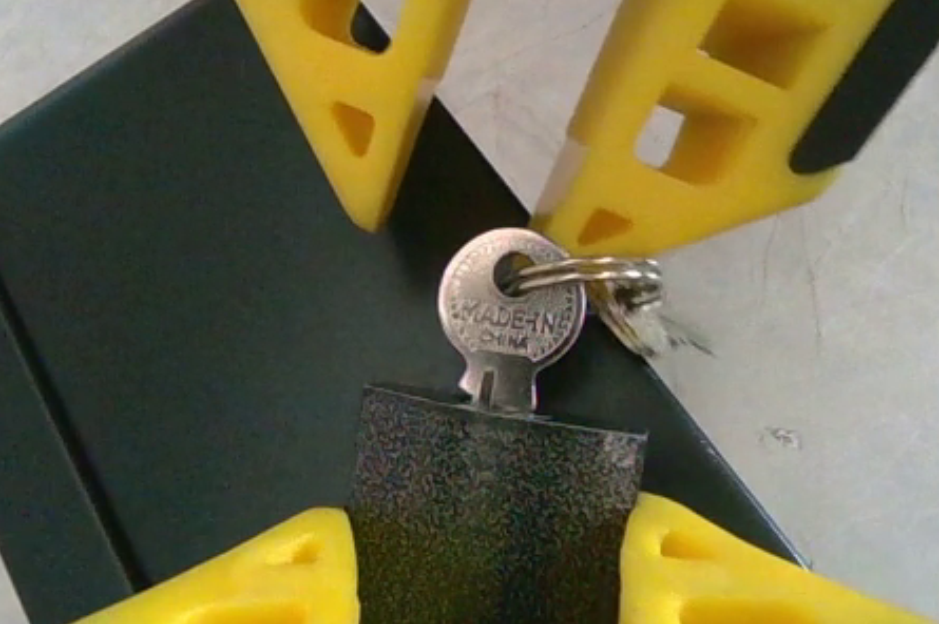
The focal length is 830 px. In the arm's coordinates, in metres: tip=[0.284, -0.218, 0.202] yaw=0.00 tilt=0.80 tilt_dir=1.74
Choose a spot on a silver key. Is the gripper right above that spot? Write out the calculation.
Silver key: pixel (509, 308)
Spot straight below the gripper: (488, 560)
Gap right in the picture ≈ 0.004 m
Gap up in the picture ≈ 0.027 m
Picture right, in the arm's axes = (cos(yaw), sin(yaw)) = (cos(0.00), sin(0.00)) = (1.000, 0.000)
Picture up, in the arm's axes = (-sin(yaw), cos(yaw)) = (0.000, 1.000)
Move = gap right * picture right + gap up * picture up = 0.004 * (1.000, 0.000) + 0.027 * (0.000, 1.000) = (0.004, 0.027) m
Goal = tip + move = (0.284, -0.218) + (0.004, 0.027) = (0.288, -0.191) m
Length of the move = sqrt(0.004^2 + 0.027^2) = 0.027 m
Lined up (within 0.02 m)? 0.027 >= 0.02, so no
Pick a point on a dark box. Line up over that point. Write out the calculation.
Dark box: pixel (157, 329)
Spot straight below the gripper: (488, 560)
Gap right in the picture ≈ -0.049 m
Gap up in the picture ≈ 0.030 m
Picture right, in the arm's axes = (cos(yaw), sin(yaw)) = (cos(0.00), sin(0.00)) = (1.000, 0.000)
Picture up, in the arm's axes = (-sin(yaw), cos(yaw)) = (0.000, 1.000)
Move = gap right * picture right + gap up * picture up = -0.049 * (1.000, 0.000) + 0.030 * (0.000, 1.000) = (-0.049, 0.030) m
Goal = tip + move = (0.284, -0.218) + (-0.049, 0.030) = (0.235, -0.188) m
Length of the move = sqrt((-0.049)^2 + 0.030^2) = 0.057 m
Lined up before the move (within 0.02 m)? 0.057 >= 0.02, so no
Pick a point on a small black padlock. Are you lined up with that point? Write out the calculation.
Small black padlock: pixel (494, 477)
Spot straight below the gripper: (488, 560)
Gap right in the picture ≈ 0.002 m
Gap up in the picture ≈ 0.008 m
Picture right, in the arm's axes = (cos(yaw), sin(yaw)) = (cos(0.00), sin(0.00)) = (1.000, 0.000)
Picture up, in the arm's axes = (-sin(yaw), cos(yaw)) = (0.000, 1.000)
Move = gap right * picture right + gap up * picture up = 0.002 * (1.000, 0.000) + 0.008 * (0.000, 1.000) = (0.002, 0.008) m
Goal = tip + move = (0.284, -0.218) + (0.002, 0.008) = (0.286, -0.210) m
Length of the move = sqrt(0.002^2 + 0.008^2) = 0.008 m
Lined up (within 0.02 m)? 0.008 < 0.02, so yes
